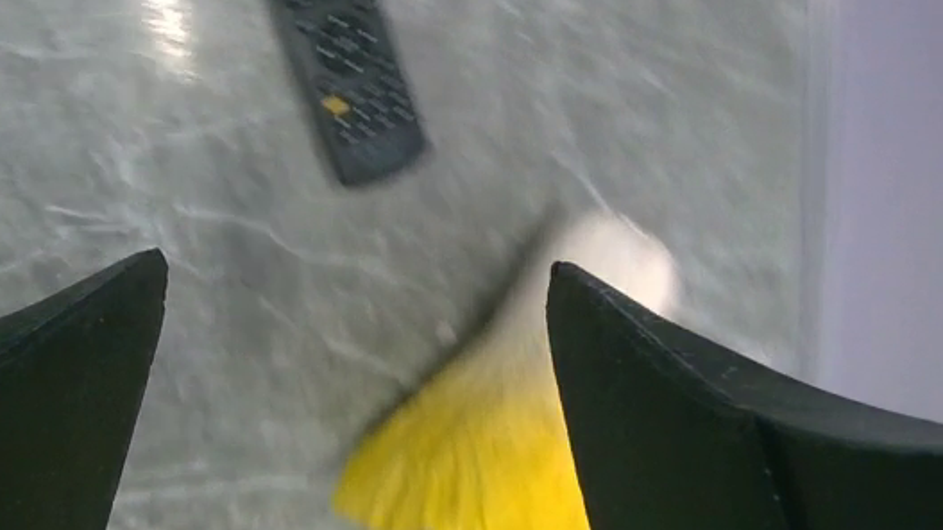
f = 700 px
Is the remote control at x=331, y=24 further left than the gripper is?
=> Yep
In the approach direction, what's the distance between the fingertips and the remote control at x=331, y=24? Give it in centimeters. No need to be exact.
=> The remote control at x=331, y=24 is 18 cm ahead.
